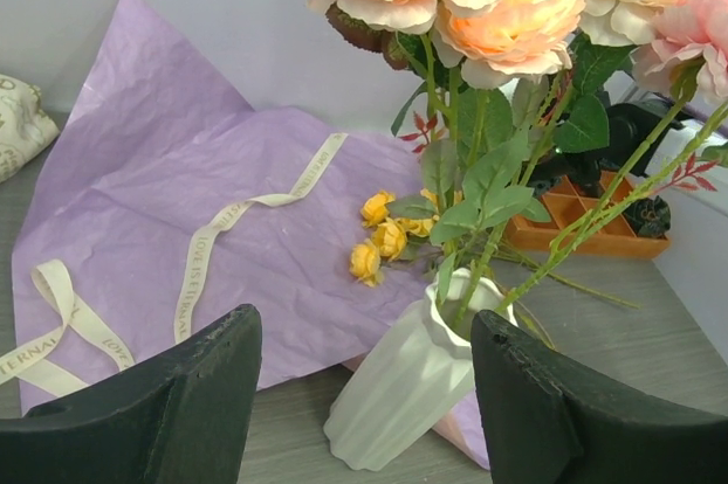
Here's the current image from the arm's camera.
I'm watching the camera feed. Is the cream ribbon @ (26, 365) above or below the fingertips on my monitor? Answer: In the shot, the cream ribbon @ (26, 365) is below the fingertips.
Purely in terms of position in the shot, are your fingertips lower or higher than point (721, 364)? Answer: In the shot, the fingertips appear higher than point (721, 364).
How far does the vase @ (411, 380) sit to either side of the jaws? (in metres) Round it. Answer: Close to 0.03 m right.
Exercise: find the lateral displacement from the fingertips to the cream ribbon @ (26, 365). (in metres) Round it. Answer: Estimate: 0.30 m left.
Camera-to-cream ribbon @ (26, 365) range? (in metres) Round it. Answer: It's about 0.44 m away.
